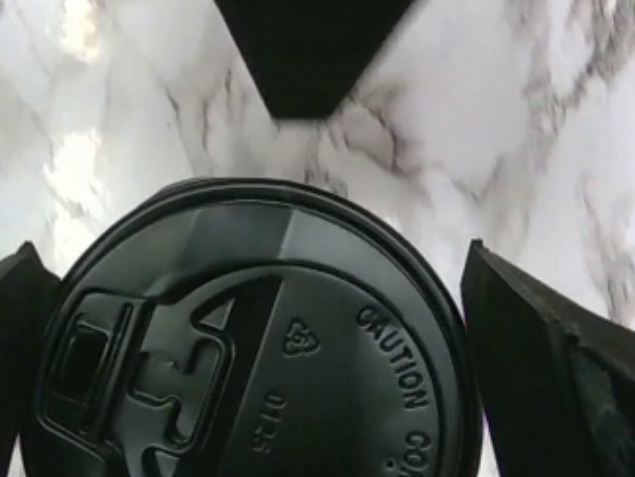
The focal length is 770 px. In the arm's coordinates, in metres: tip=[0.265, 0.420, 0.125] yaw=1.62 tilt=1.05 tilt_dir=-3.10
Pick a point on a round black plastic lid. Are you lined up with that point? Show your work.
Round black plastic lid: pixel (253, 433)
Where the gripper would land, going straight down: (251, 275)
Error right in the picture: about 0.001 m
Error up in the picture: about -0.027 m
Picture right, in the arm's axes = (cos(yaw), sin(yaw)) = (cos(1.62), sin(1.62)) = (-0.049, 0.999)
Picture up, in the arm's axes = (-sin(yaw), cos(yaw)) = (-0.999, -0.049)
Move = error right * picture right + error up * picture up = 0.001 * (-0.049, 0.999) + (-0.027) * (-0.999, -0.049) = (0.027, 0.002) m
New position = tip + move = (0.265, 0.420) + (0.027, 0.002) = (0.292, 0.422) m
Distance to move = sqrt(0.027^2 + 0.002^2) = 0.027 m
Lined up (within 0.02 m)? 0.027 >= 0.02, so no
